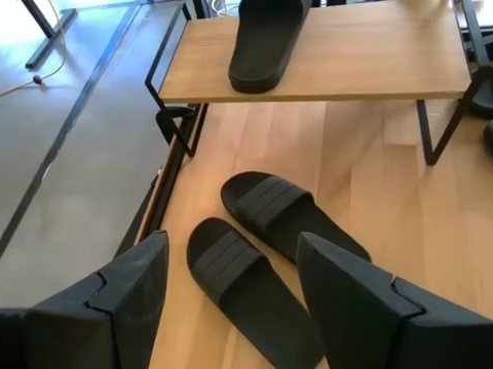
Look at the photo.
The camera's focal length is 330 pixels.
In this image, is the strap near x=230, y=256 less than 10 in from the tips of the fingers? Answer yes or no. No.
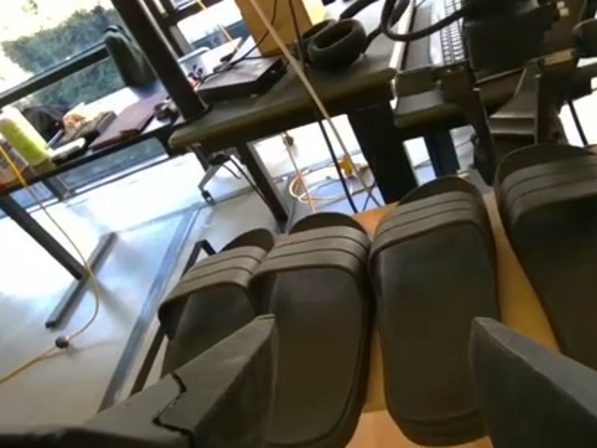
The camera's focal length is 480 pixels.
In this image, is the black slide near x=584, y=215 less than 20 in from the tips of the fingers? Answer yes or no. Yes.
